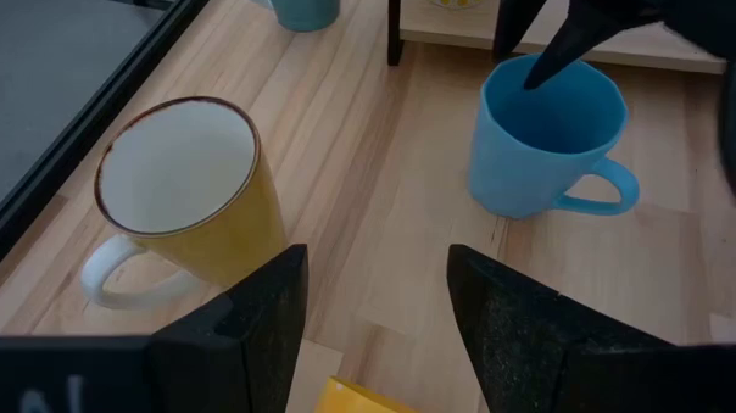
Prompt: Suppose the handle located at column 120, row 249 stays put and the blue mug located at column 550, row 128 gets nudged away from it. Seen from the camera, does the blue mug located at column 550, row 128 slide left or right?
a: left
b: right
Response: b: right

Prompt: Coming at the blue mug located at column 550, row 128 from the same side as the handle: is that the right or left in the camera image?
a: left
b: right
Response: a: left

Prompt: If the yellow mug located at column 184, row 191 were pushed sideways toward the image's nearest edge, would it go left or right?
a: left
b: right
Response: a: left

